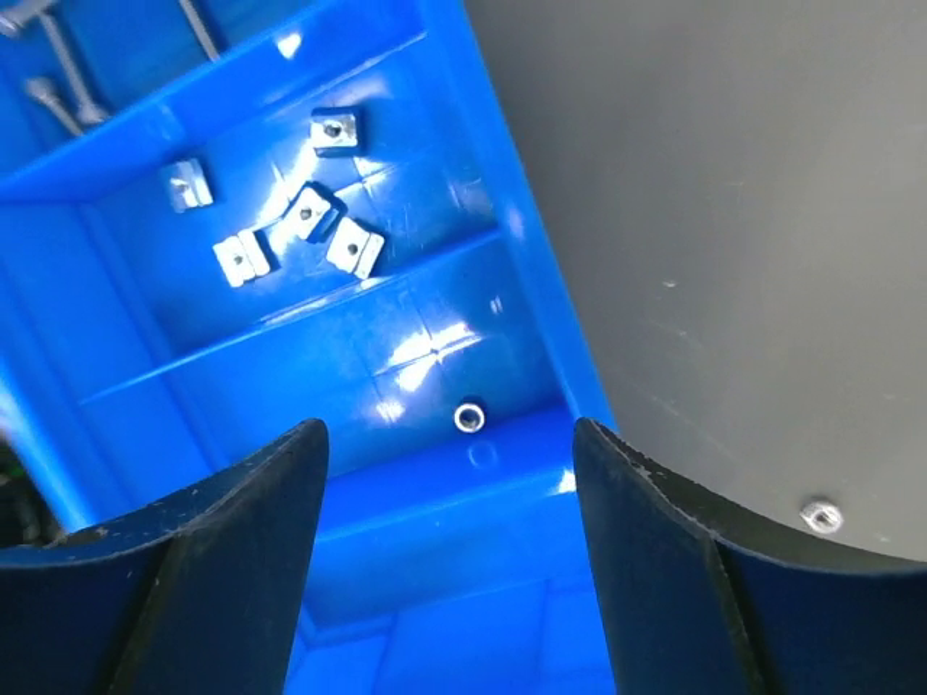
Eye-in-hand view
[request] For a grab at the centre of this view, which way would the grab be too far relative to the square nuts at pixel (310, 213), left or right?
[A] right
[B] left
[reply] [A]
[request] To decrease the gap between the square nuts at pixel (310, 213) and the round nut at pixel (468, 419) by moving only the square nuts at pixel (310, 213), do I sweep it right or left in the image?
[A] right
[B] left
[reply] [A]
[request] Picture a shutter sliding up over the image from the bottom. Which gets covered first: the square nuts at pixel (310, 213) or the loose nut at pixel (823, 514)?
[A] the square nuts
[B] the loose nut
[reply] [B]
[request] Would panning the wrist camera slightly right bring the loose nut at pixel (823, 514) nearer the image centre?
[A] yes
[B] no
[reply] [A]
